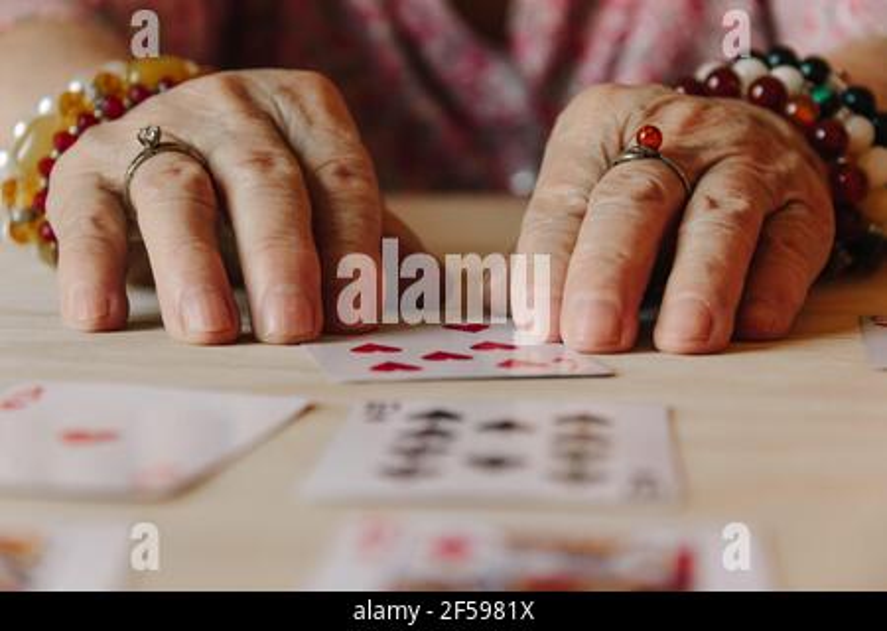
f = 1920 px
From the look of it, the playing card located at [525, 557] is 37 centimetres from the camera.
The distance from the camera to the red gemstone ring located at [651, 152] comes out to 52 centimetres.
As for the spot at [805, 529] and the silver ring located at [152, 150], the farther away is the silver ring located at [152, 150].
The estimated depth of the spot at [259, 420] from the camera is 43 centimetres.
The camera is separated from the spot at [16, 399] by 44 centimetres.
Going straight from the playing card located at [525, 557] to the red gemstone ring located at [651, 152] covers 18 centimetres.
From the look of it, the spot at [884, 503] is 39 centimetres from the camera.
